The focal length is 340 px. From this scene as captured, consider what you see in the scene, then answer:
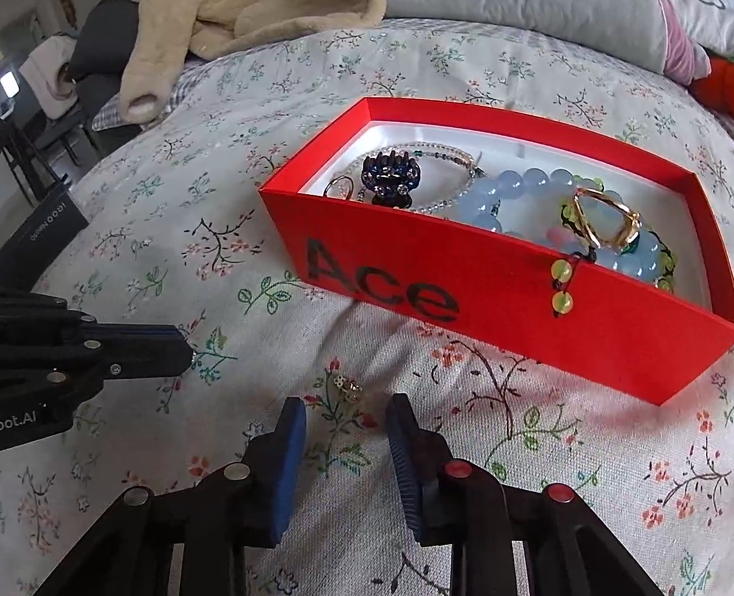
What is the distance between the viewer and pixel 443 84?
30.8 cm

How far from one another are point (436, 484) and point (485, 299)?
0.203ft

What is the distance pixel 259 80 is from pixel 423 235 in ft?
1.603

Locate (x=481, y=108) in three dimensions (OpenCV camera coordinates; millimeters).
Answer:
(55, -91, 139)

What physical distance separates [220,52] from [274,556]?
0.906 meters

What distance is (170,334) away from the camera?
0.132 meters

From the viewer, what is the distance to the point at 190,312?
0.165m

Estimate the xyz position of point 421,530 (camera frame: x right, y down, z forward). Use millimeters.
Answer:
(13, 51, 62)

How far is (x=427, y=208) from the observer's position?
0.127m

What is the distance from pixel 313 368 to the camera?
0.452 ft

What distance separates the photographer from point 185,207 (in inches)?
8.69

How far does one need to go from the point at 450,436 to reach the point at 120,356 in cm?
12.5

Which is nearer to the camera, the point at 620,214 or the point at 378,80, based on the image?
the point at 620,214

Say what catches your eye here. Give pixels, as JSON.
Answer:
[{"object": "blue bead bracelet", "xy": [523, 188]}, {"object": "beige blanket", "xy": [246, 0]}]

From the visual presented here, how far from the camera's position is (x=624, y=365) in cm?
9.4

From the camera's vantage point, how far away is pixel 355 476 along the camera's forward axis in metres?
0.103

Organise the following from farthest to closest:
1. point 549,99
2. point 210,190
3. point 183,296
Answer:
point 549,99
point 210,190
point 183,296

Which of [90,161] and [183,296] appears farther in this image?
[90,161]
